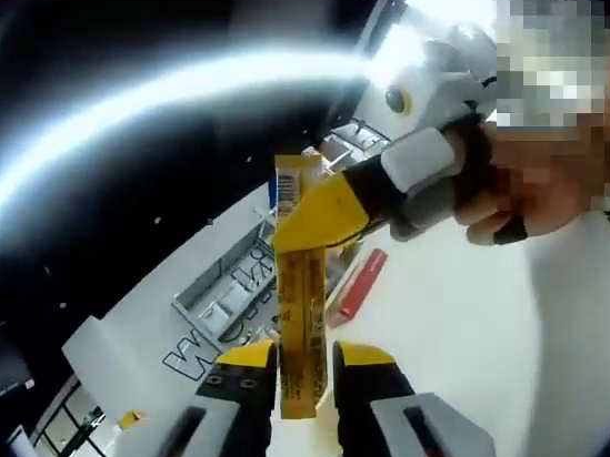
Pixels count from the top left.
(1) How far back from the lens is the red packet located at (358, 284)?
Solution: about 62 centimeters
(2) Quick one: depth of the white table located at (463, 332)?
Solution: about 17 centimeters
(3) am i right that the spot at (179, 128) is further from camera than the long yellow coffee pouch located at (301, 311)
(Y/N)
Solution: Y
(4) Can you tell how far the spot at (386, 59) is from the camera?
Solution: about 347 centimeters
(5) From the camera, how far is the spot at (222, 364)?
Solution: about 8 centimeters
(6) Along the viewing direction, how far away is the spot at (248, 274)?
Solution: about 298 centimeters
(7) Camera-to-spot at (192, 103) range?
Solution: about 197 centimeters
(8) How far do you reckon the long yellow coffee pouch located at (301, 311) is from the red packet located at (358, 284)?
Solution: about 54 centimeters
